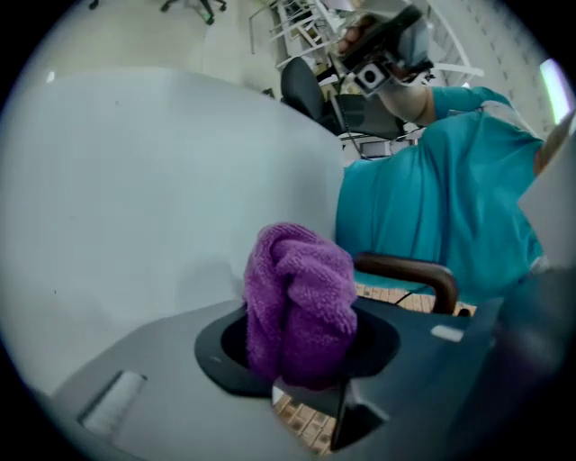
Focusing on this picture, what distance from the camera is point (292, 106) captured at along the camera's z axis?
641 millimetres

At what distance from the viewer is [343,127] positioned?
0.668 m

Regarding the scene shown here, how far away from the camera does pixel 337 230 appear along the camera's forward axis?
0.451m

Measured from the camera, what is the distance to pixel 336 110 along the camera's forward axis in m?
0.549
